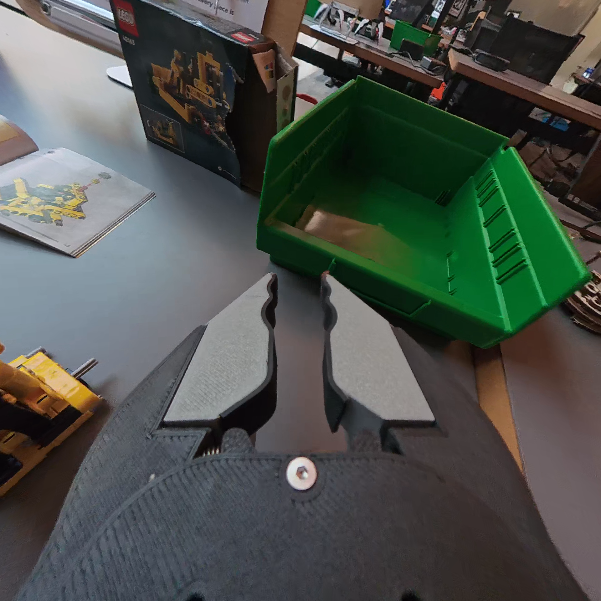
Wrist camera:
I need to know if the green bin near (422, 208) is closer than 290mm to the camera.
Nope
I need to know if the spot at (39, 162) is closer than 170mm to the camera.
Nope
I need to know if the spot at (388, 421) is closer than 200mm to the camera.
Yep
